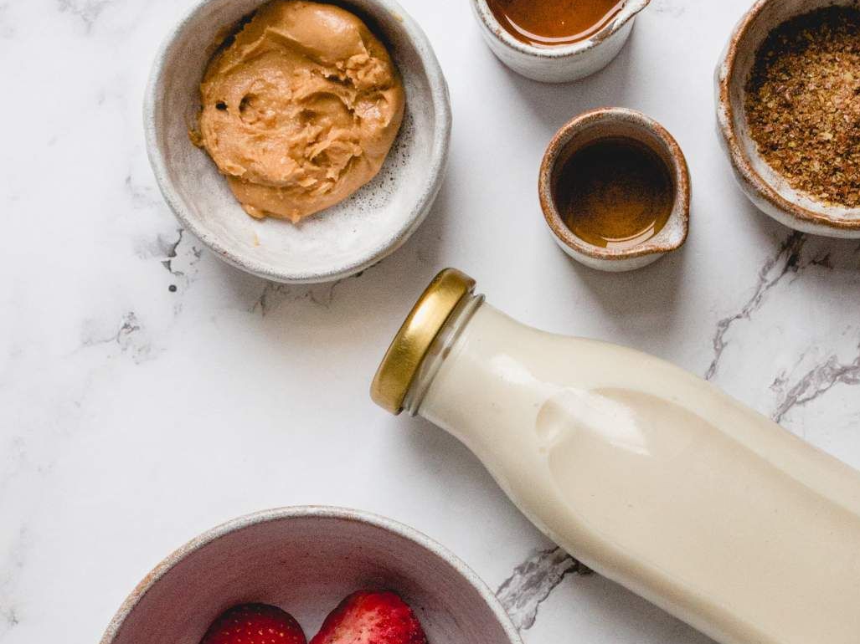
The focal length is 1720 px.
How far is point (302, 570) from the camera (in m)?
0.562
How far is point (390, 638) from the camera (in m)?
0.542
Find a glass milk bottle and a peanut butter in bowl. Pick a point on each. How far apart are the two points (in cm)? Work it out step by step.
Glass milk bottle: at (679, 488), depth: about 53.0 cm
Peanut butter in bowl: at (299, 107), depth: about 55.4 cm
Difference across the image: about 17.2 cm
Depth difference = 55.4 - 53.0 = 2.4 cm
Distance = sqrt(difference across the image^2 + depth difference^2) = sqrt(17.2^2 + 2.4^2) = 17.4 cm
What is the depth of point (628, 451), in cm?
52.9
